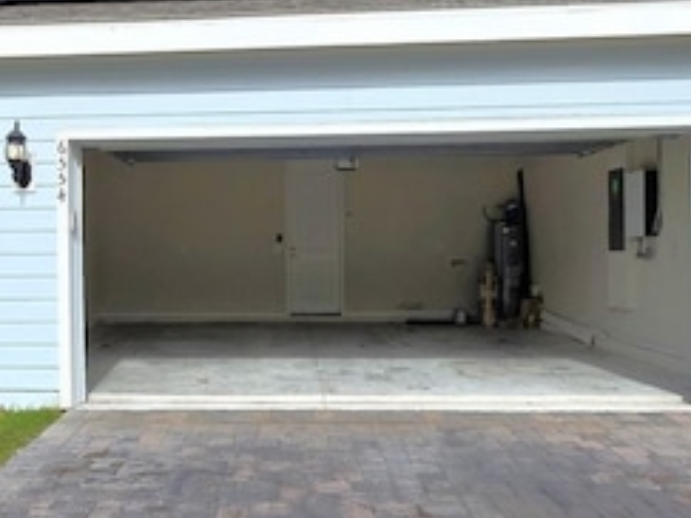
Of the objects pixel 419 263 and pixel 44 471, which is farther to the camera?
pixel 419 263

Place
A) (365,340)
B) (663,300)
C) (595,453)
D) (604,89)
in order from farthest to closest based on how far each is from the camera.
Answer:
(365,340) > (663,300) > (604,89) > (595,453)

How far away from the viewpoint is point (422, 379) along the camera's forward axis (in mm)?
7492

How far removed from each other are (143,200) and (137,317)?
180 centimetres

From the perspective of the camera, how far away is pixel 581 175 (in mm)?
10424

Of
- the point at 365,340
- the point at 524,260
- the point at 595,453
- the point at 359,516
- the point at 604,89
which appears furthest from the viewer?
the point at 524,260

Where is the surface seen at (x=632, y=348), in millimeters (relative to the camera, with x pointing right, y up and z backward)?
(2884, -924, -8958)

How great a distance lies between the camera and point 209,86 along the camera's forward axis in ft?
20.6

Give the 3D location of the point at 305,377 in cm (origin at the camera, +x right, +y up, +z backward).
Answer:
(-39, -108, -754)

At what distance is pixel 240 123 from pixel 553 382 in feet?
11.5

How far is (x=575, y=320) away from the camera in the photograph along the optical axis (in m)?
10.6

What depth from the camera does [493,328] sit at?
458 inches

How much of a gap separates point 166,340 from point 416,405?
14.9 feet

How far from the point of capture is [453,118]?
639 cm

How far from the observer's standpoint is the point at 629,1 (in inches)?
247

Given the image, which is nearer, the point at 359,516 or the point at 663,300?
the point at 359,516

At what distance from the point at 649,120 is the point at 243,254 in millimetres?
7177

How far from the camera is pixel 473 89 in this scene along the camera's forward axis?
6.39 meters

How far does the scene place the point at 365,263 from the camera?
1266 cm

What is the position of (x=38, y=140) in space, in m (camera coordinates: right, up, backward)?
(-2.40, 0.92, -6.14)

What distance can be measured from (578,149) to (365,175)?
3.60 metres

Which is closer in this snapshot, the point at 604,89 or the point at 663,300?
the point at 604,89

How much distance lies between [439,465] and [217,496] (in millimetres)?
1408
